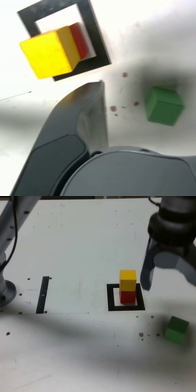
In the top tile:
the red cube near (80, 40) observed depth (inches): 7.9
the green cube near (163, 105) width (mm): 57
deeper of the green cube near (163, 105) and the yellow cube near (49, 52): green cube
